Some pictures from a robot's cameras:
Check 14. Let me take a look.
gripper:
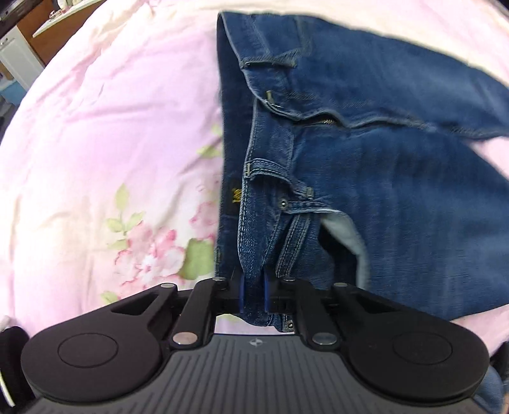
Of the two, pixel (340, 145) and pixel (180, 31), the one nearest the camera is pixel (340, 145).
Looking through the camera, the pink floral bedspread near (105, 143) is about 21.3 cm away.
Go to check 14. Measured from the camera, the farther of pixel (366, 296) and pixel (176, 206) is pixel (176, 206).
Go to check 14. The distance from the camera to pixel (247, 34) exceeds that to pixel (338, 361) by 18.7 cm.
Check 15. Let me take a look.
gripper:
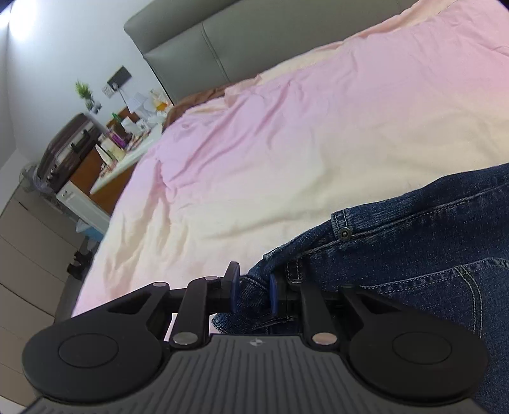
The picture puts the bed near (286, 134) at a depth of 32.7 cm.
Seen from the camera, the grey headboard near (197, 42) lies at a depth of 63.4 cm.
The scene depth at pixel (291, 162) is 28.7 cm.
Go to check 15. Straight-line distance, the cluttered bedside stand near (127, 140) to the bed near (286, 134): 105.1 cm.
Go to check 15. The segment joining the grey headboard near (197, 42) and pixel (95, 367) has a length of 87.3 cm.
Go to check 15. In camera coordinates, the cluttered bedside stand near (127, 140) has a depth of 105.5 cm.
